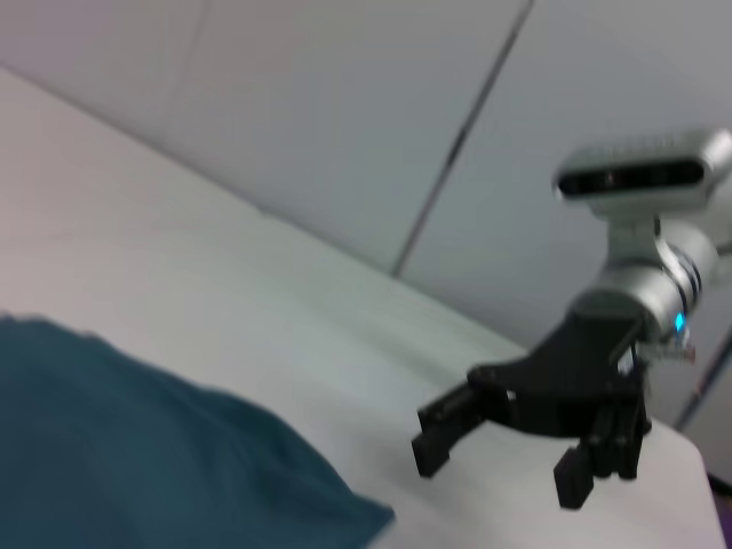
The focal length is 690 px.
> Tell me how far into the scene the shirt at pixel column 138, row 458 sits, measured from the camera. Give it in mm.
~354 mm
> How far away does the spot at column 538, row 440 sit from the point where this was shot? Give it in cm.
~58.3 cm
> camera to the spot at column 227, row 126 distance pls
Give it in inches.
~37.1 in
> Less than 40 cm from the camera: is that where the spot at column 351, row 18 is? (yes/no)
No
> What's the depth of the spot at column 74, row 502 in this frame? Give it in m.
~0.312 m
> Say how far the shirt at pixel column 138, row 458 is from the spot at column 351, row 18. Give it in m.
~0.658 m
